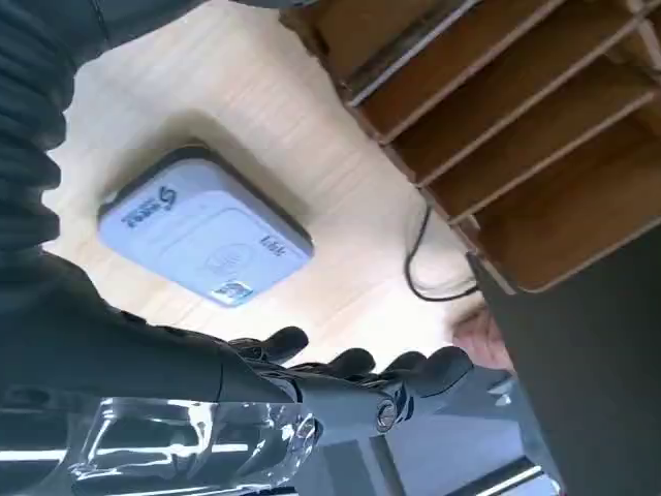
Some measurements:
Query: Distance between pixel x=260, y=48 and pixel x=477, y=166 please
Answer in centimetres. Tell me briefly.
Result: About 12.9 centimeters, straight-line.
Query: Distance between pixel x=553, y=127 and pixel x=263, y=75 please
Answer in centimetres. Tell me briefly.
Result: About 15.3 centimeters, straight-line.
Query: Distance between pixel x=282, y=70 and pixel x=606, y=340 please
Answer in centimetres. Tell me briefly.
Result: About 25.8 centimeters, straight-line.
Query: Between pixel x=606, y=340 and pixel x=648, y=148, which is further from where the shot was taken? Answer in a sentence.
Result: Pixel x=606, y=340, it's more distant.
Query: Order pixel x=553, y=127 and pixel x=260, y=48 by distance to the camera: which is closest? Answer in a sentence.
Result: That would be pixel x=553, y=127.
